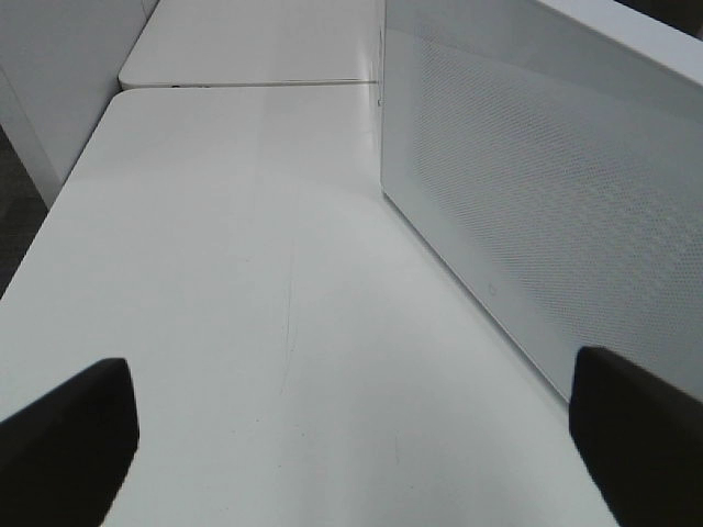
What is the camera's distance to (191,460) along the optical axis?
377 mm

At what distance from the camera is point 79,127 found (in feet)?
2.078

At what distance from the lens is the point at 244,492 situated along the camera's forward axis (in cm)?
36.1

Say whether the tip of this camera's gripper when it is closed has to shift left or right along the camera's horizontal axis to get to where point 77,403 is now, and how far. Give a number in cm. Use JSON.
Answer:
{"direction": "left", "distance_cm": 4.8}

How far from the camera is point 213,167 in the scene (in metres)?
0.591

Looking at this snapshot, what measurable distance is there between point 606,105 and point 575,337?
0.517ft

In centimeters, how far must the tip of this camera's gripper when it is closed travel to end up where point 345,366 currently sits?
30.8

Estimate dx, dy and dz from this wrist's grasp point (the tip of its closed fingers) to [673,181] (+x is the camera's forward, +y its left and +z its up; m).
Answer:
(0.122, -0.144, 0.057)

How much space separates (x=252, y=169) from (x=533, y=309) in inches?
13.16

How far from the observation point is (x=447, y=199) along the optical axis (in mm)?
435

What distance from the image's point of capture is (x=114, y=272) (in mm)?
495

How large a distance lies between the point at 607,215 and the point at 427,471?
20.4cm

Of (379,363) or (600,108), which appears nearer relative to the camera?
(600,108)

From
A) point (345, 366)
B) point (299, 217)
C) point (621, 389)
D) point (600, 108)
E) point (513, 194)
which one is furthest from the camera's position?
point (299, 217)

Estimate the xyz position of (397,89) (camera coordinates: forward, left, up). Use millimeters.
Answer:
(443, -39, 122)

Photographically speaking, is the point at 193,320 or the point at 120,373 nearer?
the point at 120,373

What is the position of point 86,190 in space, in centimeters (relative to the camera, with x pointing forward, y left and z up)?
(57.4, 27.6, 5.2)

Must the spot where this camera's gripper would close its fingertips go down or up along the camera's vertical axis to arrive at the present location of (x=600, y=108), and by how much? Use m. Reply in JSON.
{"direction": "up", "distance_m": 0.095}

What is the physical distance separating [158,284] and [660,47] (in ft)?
1.347

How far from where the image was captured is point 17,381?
1.388 ft

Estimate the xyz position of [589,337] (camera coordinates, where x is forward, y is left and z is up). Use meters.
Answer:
(0.337, -0.148, -0.061)

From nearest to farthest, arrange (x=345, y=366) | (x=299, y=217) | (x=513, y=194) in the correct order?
(x=513, y=194) < (x=345, y=366) < (x=299, y=217)

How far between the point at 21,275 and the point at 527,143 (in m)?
0.448

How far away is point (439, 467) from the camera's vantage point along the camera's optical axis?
0.367 metres

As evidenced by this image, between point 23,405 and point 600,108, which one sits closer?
point 600,108

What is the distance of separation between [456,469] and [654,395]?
30.1 centimetres

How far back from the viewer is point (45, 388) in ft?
1.373
